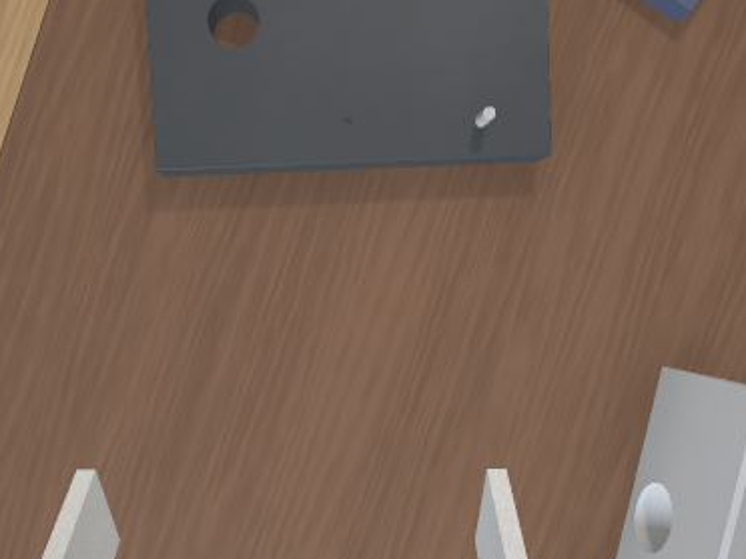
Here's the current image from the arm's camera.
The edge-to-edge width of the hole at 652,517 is 3.9 cm.
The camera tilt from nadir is 5 degrees.
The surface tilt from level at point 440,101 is 0 degrees.
